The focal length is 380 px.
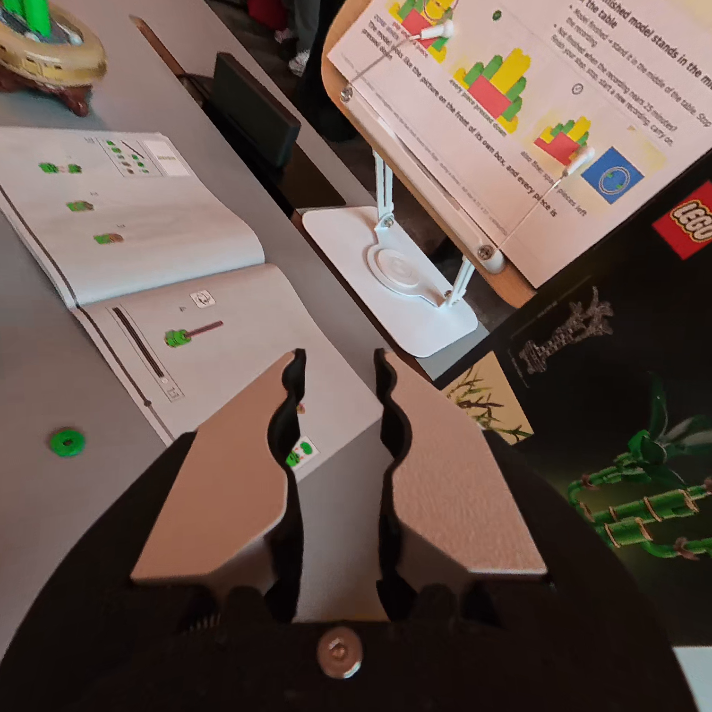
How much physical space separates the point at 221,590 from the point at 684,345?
0.713 feet

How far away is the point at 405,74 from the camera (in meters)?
0.342

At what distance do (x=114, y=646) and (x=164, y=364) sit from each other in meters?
0.251

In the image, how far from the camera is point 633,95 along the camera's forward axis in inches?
10.78

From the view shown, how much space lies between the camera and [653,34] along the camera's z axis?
10.54 inches

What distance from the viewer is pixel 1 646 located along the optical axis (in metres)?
0.159

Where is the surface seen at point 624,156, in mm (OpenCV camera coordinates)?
(182, -133, 278)

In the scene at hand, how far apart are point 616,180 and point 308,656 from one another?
33.8cm

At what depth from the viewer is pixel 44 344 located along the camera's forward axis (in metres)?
0.246

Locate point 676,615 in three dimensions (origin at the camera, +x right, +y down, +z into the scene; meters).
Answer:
(0.150, 0.123, 0.172)

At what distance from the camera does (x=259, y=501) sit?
0.240 ft

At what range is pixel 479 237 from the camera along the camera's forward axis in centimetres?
30.6

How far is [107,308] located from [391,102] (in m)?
0.287

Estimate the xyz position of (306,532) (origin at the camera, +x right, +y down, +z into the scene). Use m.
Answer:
(-0.035, 0.124, 0.253)

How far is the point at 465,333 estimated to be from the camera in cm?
48.6

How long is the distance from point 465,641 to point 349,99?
0.404m

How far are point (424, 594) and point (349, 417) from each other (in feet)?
0.893

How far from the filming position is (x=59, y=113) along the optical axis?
37.8 centimetres
